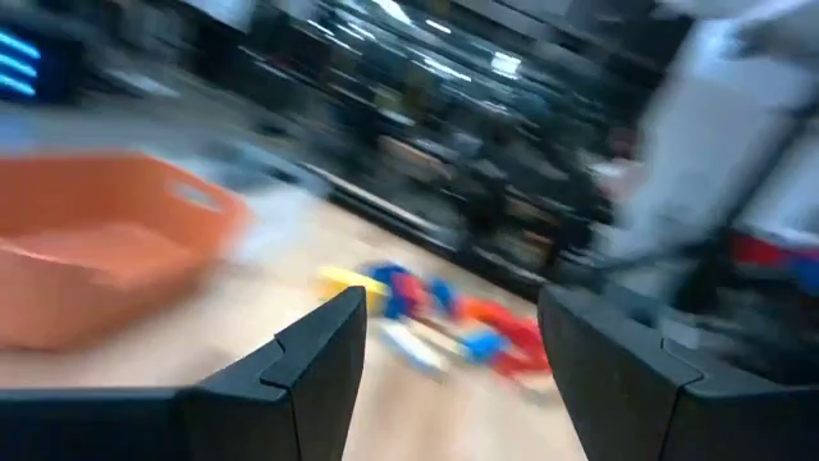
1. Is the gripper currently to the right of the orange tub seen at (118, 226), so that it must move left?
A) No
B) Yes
B
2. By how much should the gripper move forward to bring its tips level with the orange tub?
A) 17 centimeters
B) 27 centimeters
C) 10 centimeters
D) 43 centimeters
B
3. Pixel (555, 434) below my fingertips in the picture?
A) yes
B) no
A
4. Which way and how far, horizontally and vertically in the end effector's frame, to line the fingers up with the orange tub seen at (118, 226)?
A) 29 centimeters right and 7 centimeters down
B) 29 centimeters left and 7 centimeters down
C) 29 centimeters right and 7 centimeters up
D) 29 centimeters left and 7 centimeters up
B
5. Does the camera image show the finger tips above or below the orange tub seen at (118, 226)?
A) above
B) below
B
